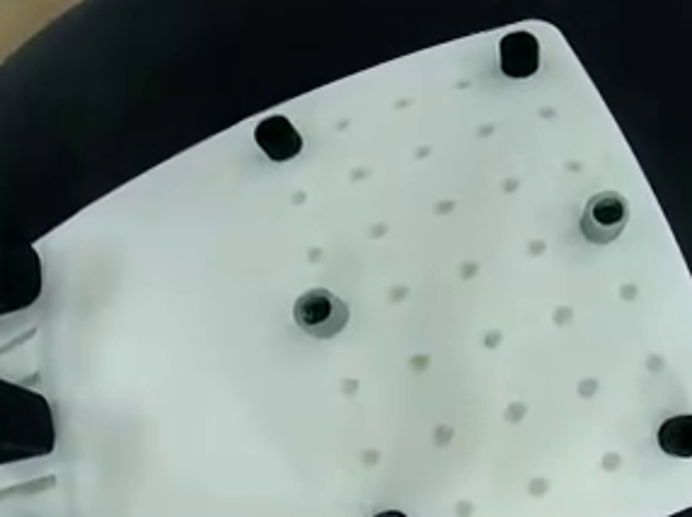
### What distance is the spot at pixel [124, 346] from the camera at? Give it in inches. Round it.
6 inches

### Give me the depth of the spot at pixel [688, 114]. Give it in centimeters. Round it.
14 centimeters

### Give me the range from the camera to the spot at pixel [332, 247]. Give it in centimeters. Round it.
15 centimeters

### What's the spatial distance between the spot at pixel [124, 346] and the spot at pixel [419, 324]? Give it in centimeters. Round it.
10 centimeters

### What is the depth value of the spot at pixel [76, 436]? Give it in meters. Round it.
0.16 meters

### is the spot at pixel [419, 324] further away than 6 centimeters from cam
yes

